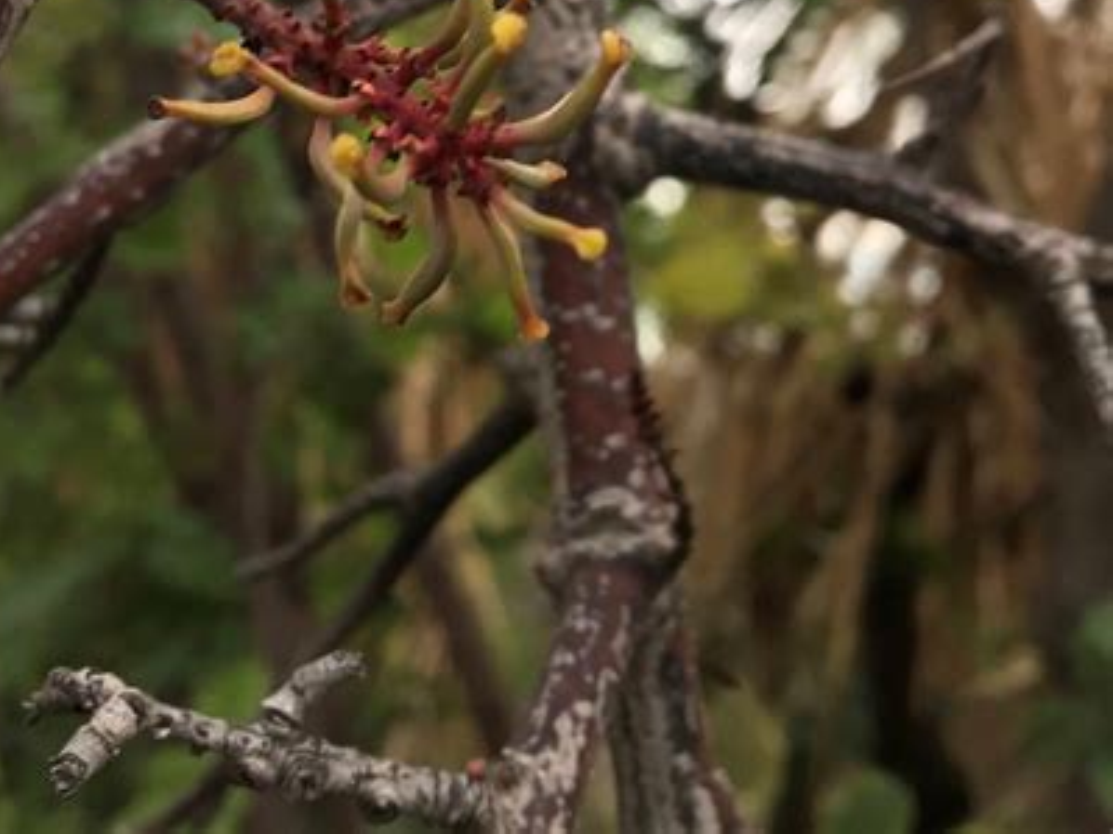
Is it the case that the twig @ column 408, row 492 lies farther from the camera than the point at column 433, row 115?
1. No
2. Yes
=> 2
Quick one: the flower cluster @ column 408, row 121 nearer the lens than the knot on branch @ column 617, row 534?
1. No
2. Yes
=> 2
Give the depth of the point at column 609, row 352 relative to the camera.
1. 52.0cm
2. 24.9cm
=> 1
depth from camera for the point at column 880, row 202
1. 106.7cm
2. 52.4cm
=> 2
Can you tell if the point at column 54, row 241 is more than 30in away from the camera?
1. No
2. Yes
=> 1
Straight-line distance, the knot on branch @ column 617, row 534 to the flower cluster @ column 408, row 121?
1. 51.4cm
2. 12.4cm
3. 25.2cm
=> 2
